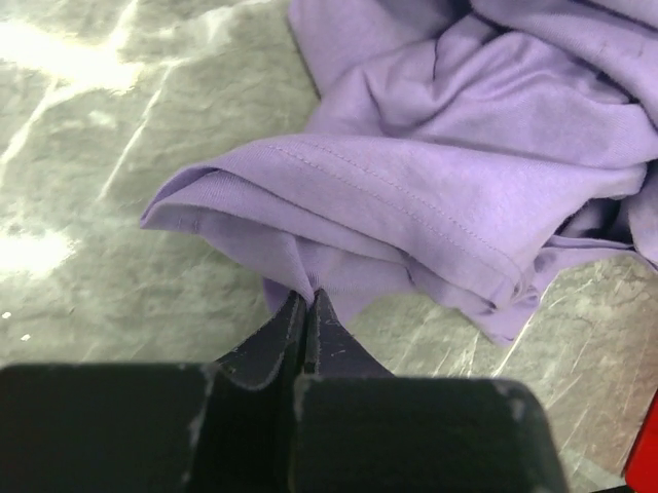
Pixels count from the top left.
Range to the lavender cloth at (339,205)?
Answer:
~14.1 cm
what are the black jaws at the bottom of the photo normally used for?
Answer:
they're used for gripping and picking things up.
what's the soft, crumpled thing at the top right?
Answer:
a piece of purple fabric
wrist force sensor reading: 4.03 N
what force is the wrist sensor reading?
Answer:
4.03 N
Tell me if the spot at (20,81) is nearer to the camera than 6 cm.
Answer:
no
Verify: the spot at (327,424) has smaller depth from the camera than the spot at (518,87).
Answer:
yes
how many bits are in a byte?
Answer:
eight bits
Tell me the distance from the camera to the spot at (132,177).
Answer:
~15.4 cm
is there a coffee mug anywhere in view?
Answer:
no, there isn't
